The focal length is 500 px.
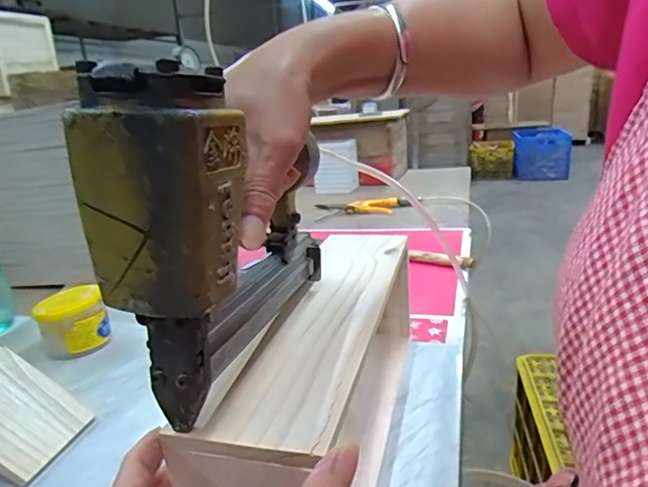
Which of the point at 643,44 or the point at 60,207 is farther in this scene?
the point at 60,207

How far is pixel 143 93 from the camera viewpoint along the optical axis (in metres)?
0.18

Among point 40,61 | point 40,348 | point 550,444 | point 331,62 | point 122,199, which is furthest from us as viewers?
point 40,61

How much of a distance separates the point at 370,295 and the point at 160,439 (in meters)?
0.20

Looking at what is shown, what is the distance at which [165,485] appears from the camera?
0.26 meters

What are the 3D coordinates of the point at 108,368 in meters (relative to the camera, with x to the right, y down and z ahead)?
(-0.247, 0.143, 0.568)

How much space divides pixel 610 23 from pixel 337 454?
0.834ft

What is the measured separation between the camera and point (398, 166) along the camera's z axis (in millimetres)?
1571

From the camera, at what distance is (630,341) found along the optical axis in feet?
0.53

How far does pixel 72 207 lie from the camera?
833 mm

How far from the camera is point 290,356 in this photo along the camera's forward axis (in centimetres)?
31.6

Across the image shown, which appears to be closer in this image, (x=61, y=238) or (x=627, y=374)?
(x=627, y=374)

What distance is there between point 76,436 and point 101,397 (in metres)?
0.07

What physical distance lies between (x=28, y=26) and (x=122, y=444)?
2416 millimetres

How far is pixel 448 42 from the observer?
35.3 centimetres

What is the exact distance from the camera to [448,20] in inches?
13.86

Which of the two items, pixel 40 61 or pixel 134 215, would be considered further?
pixel 40 61

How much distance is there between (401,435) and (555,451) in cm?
65.8

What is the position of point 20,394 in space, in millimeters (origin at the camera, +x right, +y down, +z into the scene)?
(-275, 137, 450)

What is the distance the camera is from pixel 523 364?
1.22m

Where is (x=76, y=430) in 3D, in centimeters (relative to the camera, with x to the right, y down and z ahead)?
(-22.5, 17.0, 45.2)

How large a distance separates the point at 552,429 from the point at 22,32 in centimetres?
248.4

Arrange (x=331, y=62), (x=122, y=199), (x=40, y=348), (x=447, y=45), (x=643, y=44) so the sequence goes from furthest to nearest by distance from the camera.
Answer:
1. (x=40, y=348)
2. (x=447, y=45)
3. (x=331, y=62)
4. (x=643, y=44)
5. (x=122, y=199)
